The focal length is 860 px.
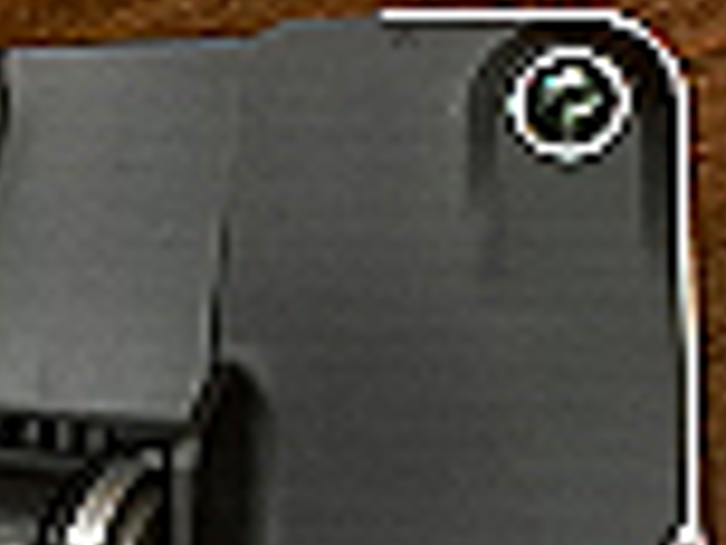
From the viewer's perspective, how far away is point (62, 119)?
19.36 inches

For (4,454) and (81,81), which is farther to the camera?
(81,81)

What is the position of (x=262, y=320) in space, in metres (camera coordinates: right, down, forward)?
(-0.051, 0.024, 0.432)

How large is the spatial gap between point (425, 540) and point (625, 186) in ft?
0.62

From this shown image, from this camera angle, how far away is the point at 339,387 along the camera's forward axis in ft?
1.38

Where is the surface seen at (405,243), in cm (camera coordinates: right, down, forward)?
(2.1, -1.4, 42.6)

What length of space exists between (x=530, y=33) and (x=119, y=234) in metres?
0.25

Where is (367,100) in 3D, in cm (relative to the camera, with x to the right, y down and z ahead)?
(0.2, -8.9, 44.2)

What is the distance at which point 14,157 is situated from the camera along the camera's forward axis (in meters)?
0.49

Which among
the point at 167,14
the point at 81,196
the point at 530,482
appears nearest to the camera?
the point at 530,482

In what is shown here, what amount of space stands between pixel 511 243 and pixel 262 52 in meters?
0.17

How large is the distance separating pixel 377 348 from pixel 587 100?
155 mm

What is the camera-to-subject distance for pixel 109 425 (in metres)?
0.47

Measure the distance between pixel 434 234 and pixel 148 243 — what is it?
0.17m

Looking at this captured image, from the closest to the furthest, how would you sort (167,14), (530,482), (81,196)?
1. (530,482)
2. (81,196)
3. (167,14)

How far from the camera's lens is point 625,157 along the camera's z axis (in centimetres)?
41.1

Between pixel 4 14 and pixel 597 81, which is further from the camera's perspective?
pixel 4 14

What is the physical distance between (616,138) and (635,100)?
0.068 feet

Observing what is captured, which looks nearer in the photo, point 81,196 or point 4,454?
point 4,454

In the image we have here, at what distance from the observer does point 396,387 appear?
0.42m

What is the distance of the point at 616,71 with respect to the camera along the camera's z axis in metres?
0.41

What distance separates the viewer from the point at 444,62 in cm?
43.7

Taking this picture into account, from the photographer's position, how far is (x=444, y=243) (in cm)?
42.3
